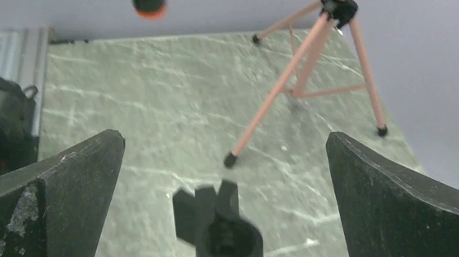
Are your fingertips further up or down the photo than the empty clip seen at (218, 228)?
up
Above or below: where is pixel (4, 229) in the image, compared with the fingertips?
below
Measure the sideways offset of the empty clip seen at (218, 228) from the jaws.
left 0.007 m
